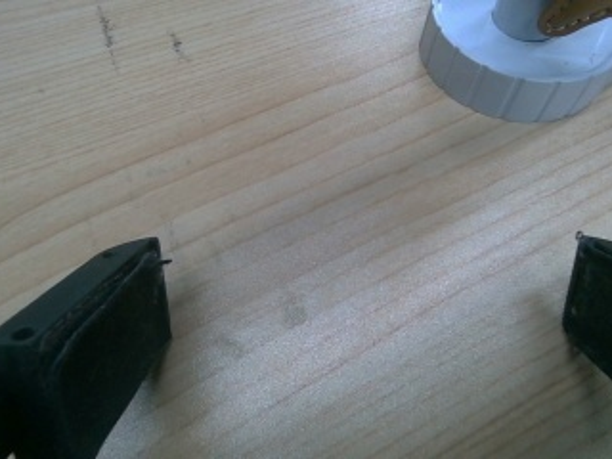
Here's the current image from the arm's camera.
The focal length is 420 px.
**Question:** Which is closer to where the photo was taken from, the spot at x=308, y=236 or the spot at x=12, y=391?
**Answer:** That would be the spot at x=12, y=391.

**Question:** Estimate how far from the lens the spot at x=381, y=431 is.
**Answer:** Roughly 8.5 centimetres.

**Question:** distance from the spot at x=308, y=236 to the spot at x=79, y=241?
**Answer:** That's roughly 5.8 centimetres.

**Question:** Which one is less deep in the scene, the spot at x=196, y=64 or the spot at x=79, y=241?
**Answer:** The spot at x=79, y=241 is closer to the camera.

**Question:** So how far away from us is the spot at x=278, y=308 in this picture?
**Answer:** About 9.8 centimetres.

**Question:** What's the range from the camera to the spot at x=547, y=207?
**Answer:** The spot at x=547, y=207 sits about 10.7 centimetres away.

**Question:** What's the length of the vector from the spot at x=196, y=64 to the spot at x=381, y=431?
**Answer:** Just about 11.9 centimetres.

